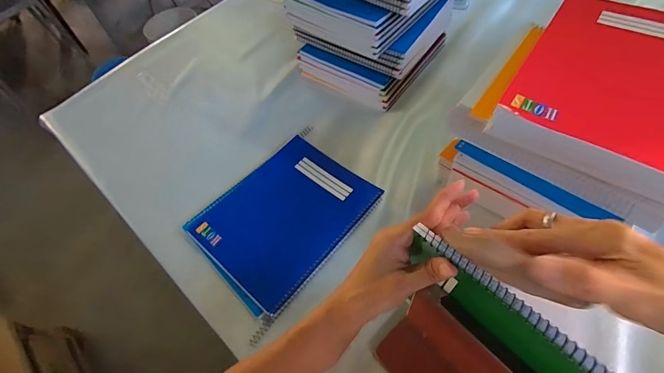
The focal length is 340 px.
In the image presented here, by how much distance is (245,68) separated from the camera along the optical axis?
79.3 cm

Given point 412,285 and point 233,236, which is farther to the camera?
point 233,236

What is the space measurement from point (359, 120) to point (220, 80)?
0.35 m

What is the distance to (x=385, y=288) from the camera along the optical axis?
11.66 inches

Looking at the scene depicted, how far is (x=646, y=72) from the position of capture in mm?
369

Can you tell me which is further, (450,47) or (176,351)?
(176,351)

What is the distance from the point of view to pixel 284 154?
612 millimetres

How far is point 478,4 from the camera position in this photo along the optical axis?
0.83 metres

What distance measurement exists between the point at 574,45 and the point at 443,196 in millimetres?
273

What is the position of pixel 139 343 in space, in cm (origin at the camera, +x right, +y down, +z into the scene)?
(-81.6, 66.6, 142.7)

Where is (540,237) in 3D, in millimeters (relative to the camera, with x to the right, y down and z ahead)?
(145, 35, 236)

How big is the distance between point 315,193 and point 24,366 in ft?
3.72

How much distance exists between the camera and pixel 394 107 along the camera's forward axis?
26.30 inches

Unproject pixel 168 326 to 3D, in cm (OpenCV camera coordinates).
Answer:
(-70.5, 60.5, 145.7)

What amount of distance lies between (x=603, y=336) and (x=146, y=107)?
0.92 metres

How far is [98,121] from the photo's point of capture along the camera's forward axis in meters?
0.76

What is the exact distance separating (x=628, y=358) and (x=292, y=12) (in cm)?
73.6

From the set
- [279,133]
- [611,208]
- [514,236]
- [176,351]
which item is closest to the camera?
[514,236]

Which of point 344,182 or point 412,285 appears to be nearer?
point 412,285

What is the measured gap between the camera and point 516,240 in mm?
242

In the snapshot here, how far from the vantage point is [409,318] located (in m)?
0.44

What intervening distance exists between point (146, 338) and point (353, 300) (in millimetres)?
1499

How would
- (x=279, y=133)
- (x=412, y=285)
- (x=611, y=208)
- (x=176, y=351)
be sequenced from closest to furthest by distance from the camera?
(x=412, y=285) → (x=611, y=208) → (x=279, y=133) → (x=176, y=351)
